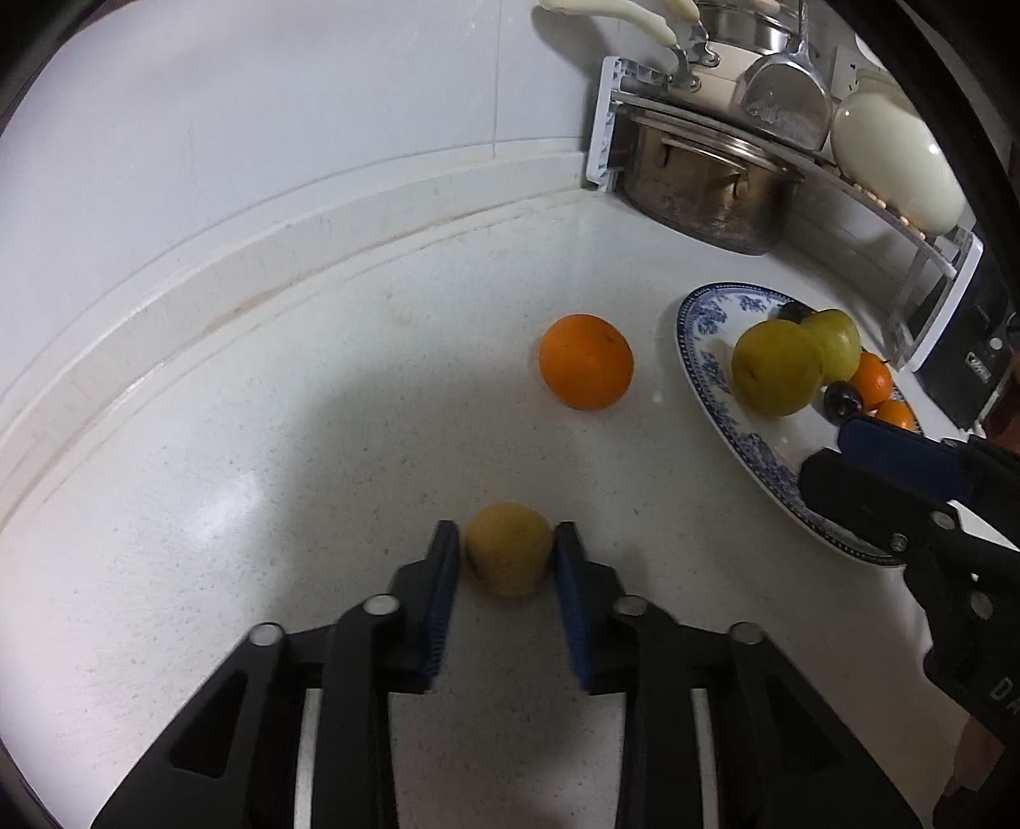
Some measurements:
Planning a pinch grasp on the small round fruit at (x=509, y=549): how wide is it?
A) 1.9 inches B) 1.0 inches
B) 1.0 inches
